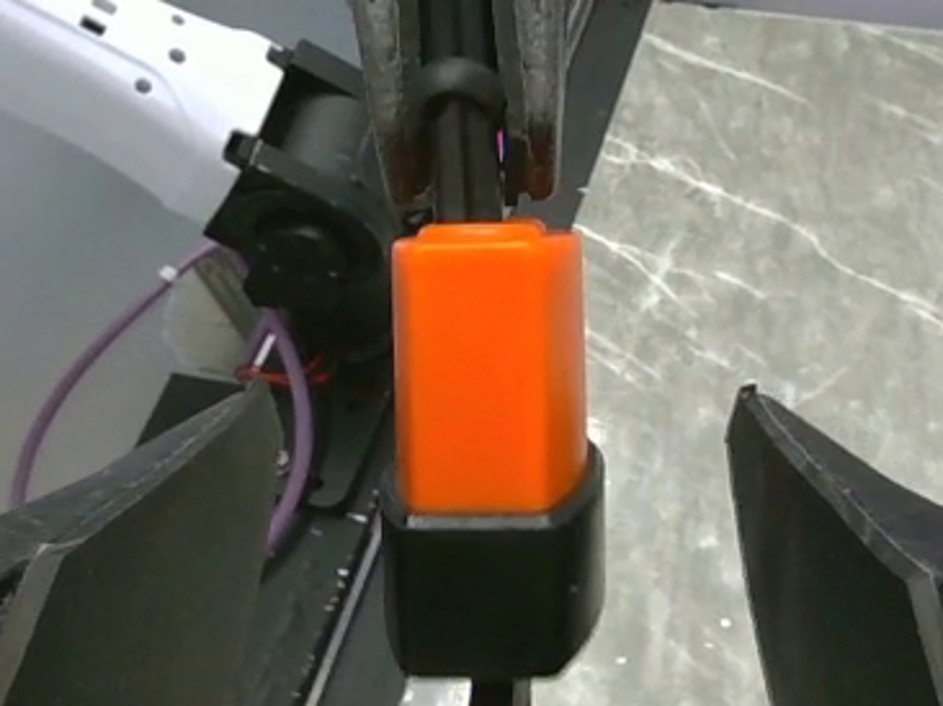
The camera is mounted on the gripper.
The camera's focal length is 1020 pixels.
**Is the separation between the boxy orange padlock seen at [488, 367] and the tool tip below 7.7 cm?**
Yes.

